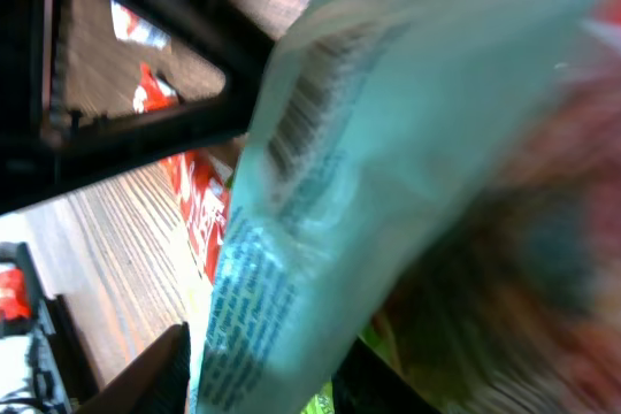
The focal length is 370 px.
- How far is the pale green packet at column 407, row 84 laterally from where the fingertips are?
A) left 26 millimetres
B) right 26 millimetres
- B)
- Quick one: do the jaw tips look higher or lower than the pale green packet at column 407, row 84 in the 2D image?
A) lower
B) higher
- A)
